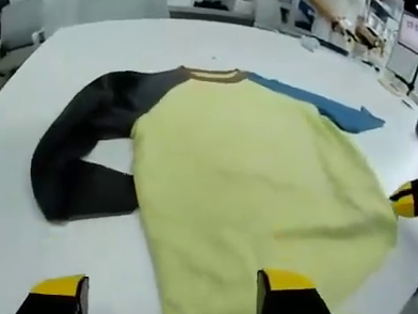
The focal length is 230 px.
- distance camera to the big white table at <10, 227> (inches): 5
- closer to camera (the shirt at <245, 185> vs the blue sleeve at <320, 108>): shirt
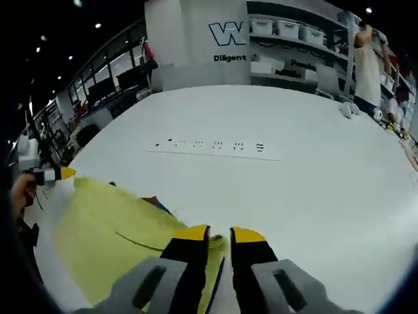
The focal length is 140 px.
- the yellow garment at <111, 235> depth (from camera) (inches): 6
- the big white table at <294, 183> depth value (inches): 8
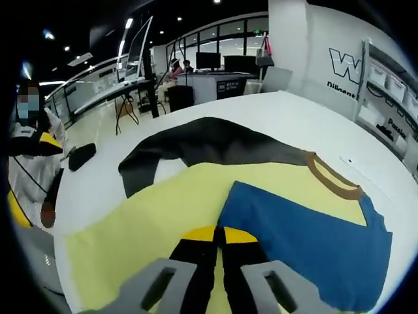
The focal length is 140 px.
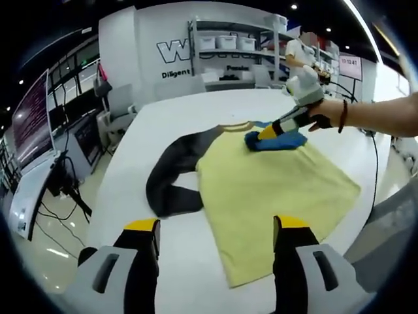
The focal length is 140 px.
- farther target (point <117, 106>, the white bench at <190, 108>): point <117, 106>
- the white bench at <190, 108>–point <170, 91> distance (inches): 20
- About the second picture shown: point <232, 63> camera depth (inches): 73
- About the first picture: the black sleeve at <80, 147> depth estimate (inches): 8
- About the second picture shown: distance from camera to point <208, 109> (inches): 17
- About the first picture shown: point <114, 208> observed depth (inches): 7
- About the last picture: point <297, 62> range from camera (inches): 40
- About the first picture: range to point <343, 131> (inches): 15
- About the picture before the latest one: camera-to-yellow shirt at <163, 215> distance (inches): 6
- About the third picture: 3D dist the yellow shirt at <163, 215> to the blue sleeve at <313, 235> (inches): 7
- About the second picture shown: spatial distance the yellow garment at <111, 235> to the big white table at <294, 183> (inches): 12
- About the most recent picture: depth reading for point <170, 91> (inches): 41
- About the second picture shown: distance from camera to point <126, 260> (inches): 5
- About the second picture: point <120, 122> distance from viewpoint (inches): 20
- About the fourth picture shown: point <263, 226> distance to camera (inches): 8
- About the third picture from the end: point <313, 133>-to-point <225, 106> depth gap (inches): 6
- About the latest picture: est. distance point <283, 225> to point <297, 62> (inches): 65
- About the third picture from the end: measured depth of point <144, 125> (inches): 16
